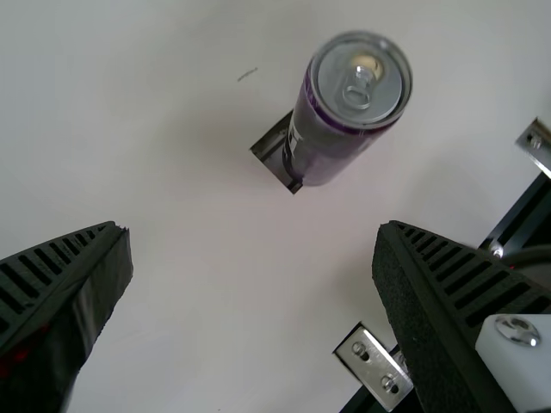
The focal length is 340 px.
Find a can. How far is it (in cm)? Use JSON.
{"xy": [355, 94], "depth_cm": 17.1}
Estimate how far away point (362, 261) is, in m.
0.31
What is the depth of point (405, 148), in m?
0.33
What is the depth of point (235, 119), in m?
0.32
